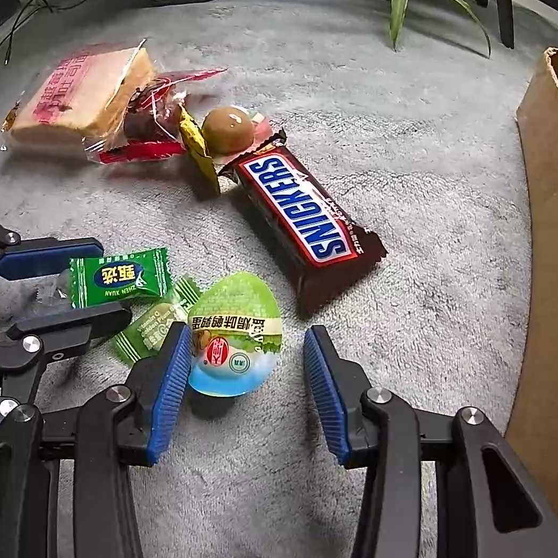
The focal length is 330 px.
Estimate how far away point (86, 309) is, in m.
0.124
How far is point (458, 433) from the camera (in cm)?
5.9
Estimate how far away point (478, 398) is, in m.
0.099
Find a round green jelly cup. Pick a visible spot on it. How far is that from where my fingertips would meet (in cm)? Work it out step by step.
Where the fingertips would meet: at (245, 340), depth ≈ 12.9 cm
Round green jelly cup: at (235, 338), depth ≈ 11.1 cm
Ahead = object depth - fingertip depth = 11.1 - 12.9 = -1.8 cm
Right of the fingertips ≈ -0.4 cm
Down from the fingertips ≈ -0.6 cm
Distance = √(ahead² + right² + down²) = √((-1.8)² + (-0.4)² + (-0.6)²) = 1.9 cm
